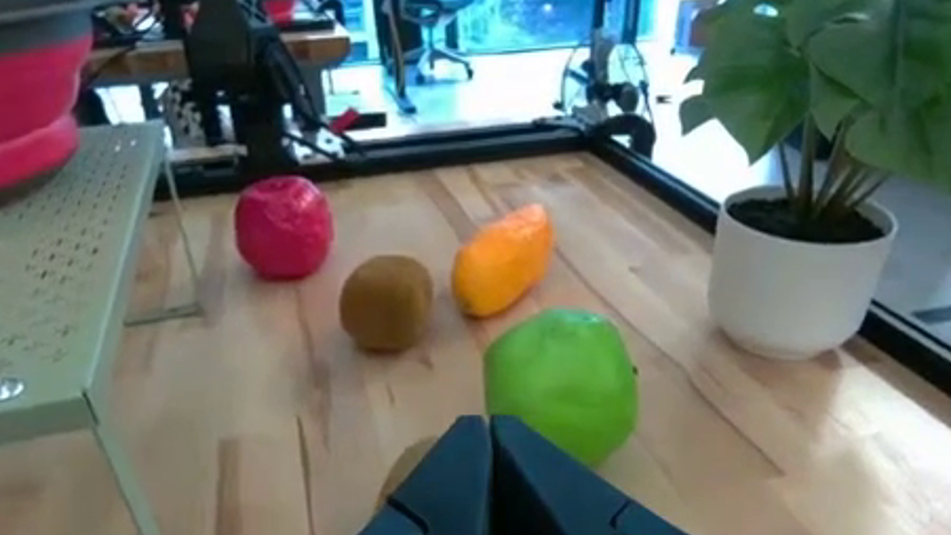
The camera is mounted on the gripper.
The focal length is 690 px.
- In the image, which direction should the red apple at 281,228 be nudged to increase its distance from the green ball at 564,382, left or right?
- left
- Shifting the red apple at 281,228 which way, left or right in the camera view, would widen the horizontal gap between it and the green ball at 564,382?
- left
